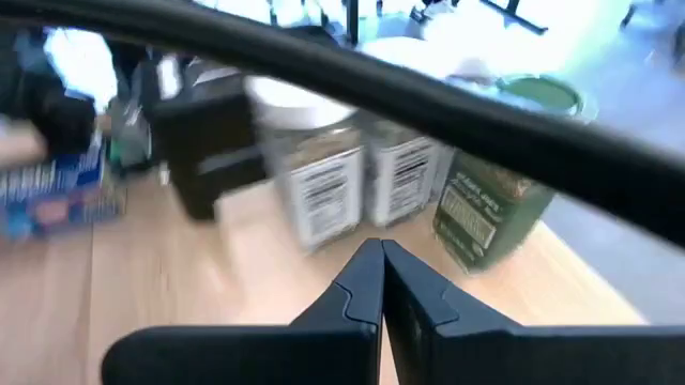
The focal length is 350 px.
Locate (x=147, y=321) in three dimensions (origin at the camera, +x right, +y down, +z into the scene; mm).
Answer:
(-198, 124, 337)

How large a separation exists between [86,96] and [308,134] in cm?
39.9

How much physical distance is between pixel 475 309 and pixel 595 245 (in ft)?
5.11

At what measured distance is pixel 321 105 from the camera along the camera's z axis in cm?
14.0

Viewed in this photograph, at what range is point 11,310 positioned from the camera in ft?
1.14

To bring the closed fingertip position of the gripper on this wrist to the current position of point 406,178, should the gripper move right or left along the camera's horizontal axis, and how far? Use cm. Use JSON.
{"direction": "right", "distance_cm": 2.1}

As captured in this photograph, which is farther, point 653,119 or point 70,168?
point 653,119

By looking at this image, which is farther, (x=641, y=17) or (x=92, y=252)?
(x=641, y=17)

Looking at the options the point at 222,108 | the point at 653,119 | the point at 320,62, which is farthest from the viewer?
the point at 653,119

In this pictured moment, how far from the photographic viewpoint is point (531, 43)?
7.715ft

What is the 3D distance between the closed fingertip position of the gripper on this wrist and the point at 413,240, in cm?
11.9

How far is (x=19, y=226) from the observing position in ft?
1.25

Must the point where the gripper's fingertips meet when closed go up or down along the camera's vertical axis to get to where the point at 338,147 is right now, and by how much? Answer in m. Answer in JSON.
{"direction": "up", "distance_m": 0.040}

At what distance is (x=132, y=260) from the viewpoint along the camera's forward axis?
383 millimetres

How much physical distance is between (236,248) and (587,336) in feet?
0.68

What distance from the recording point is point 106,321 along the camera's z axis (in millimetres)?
337

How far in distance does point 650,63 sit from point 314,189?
2.87 metres

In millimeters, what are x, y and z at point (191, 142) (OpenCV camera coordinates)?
(-153, -50, 335)

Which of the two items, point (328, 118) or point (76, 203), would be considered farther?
point (76, 203)

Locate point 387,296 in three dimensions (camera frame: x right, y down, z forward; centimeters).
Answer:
(1.0, 2.6, 8.9)

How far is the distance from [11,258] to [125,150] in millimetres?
172

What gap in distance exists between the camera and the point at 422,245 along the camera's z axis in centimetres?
22.2

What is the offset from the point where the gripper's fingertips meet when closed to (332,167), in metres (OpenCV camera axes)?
(-0.019, -0.031, 0.058)

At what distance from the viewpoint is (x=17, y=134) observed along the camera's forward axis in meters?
0.49

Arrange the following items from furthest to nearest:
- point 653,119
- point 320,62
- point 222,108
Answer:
point 653,119, point 222,108, point 320,62

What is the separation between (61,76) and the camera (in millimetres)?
384

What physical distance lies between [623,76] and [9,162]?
8.924 feet
